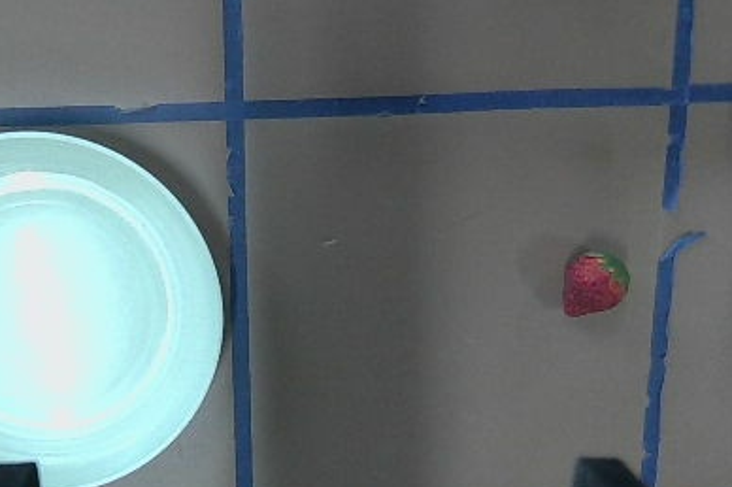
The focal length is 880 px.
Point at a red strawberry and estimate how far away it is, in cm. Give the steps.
Pixel: (597, 276)
Edges: (565, 284), (627, 284)
Span in pixels = 627 − 565 = 62 px
Actual span ≈ 3.1 cm
Distance = focal length × actual span / span in pixels = 880 × 3.1 / 62 = 44.0 cm
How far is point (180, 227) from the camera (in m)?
0.463
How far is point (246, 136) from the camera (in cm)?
47.2
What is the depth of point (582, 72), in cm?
46.9
